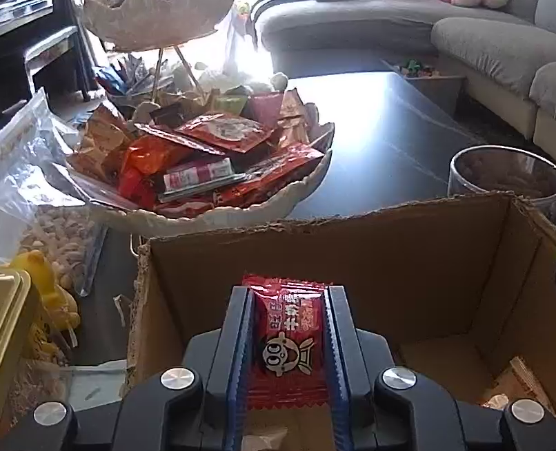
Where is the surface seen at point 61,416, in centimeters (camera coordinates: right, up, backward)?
(-4.0, -3.6, -6.6)

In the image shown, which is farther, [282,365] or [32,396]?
[32,396]

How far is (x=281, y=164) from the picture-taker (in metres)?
0.39

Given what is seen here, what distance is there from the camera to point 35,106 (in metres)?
0.44

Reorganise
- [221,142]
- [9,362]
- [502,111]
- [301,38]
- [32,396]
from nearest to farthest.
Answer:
[9,362]
[32,396]
[221,142]
[502,111]
[301,38]

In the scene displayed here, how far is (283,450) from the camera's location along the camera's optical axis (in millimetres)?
265

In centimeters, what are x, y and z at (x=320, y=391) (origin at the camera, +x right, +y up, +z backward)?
(1.2, -4.6, -11.2)

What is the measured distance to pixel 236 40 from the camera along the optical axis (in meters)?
0.63

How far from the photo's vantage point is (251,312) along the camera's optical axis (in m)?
0.11

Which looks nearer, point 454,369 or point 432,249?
point 432,249

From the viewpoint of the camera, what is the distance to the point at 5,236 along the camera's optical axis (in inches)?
13.93

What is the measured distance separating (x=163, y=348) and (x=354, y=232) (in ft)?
0.41

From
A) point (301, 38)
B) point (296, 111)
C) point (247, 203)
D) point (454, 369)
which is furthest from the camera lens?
point (301, 38)

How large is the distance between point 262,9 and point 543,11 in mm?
1375

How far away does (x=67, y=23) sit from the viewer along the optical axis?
2006 millimetres

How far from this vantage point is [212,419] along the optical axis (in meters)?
0.07

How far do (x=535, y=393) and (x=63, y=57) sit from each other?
2.49 metres

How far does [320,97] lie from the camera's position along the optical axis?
0.82 m

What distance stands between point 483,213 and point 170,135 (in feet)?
0.97

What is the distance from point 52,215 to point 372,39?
158.7cm

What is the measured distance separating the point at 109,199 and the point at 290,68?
1.52 meters

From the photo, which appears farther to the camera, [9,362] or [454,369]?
[454,369]

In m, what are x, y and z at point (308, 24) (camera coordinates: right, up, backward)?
(0.123, 0.831, -1.616)
